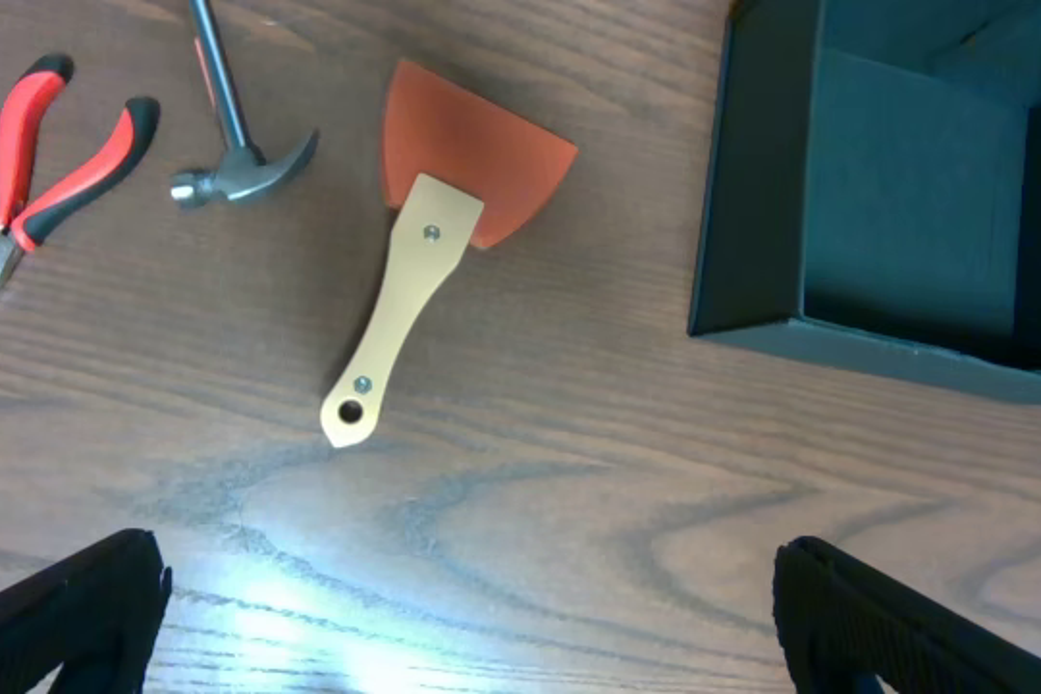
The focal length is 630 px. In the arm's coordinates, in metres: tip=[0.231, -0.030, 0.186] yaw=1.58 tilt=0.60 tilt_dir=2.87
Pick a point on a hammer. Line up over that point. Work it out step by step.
Hammer: at (245, 176)
Where the gripper would land: (388, 469)
Error right in the image ~ -0.067 m
Error up in the image ~ 0.129 m
Image right, in the arm's axes = (cos(yaw), sin(yaw)) = (cos(1.58), sin(1.58)) = (-0.009, 1.000)
Image up, in the arm's axes = (-sin(yaw), cos(yaw)) = (-1.000, -0.009)
Move = error right * image right + error up * image up = -0.067 * (-0.009, 1.000) + 0.129 * (-1.000, -0.009) = (-0.128, -0.068) m
Target = tip + move = (0.231, -0.030) + (-0.128, -0.068) = (0.103, -0.098) m
Distance to move = sqrt((-0.128)**2 + (-0.068)**2) = 0.145 m
Lined up before moving (within 0.02 m)? 0.145 >= 0.02, so no
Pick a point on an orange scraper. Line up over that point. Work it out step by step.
Orange scraper: at (473, 162)
Where the gripper would land: (388, 469)
Error right in the image ~ 0.036 m
Error up in the image ~ 0.145 m
Image right, in the arm's axes = (cos(yaw), sin(yaw)) = (cos(1.58), sin(1.58)) = (-0.009, 1.000)
Image up, in the arm's axes = (-sin(yaw), cos(yaw)) = (-1.000, -0.009)
Move = error right * image right + error up * image up = 0.036 * (-0.009, 1.000) + 0.145 * (-1.000, -0.009) = (-0.145, 0.035) m
Target = tip + move = (0.231, -0.030) + (-0.145, 0.035) = (0.086, 0.005) m
Distance to move = sqrt((-0.145)**2 + 0.035**2) = 0.149 m
Lined up before moving (within 0.02 m)? 0.149 >= 0.02, so no
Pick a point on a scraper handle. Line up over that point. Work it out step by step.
Scraper handle: at (434, 228)
Where the gripper would land: (388, 469)
Error right in the image ~ 0.017 m
Error up in the image ~ 0.109 m
Image right, in the arm's axes = (cos(yaw), sin(yaw)) = (cos(1.58), sin(1.58)) = (-0.009, 1.000)
Image up, in the arm's axes = (-sin(yaw), cos(yaw)) = (-1.000, -0.009)
Move = error right * image right + error up * image up = 0.017 * (-0.009, 1.000) + 0.109 * (-1.000, -0.009) = (-0.109, 0.016) m
Target = tip + move = (0.231, -0.030) + (-0.109, 0.016) = (0.122, -0.014) m
Distance to move = sqrt((-0.109)**2 + 0.016**2) = 0.110 m
Lined up before moving (within 0.02 m)? 0.110 >= 0.02, so no
